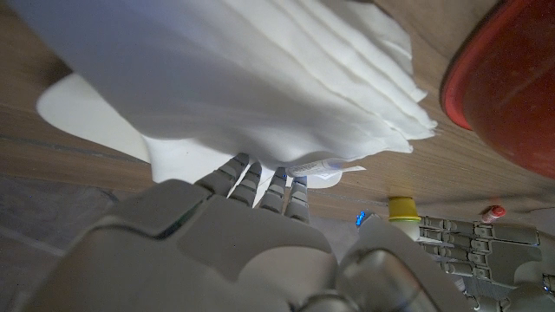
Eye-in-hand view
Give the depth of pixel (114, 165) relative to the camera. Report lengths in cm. 29.7 centimetres, roughly.
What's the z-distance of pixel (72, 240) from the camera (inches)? Roughly 15.6 inches from the viewpoint.
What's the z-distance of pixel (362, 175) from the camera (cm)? Somewhere near 26.8 centimetres.
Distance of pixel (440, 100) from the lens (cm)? The depth is 12.7 centimetres.
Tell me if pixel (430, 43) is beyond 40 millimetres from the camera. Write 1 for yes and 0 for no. 1
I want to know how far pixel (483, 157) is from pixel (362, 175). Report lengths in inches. About 4.7 inches, straight-line.
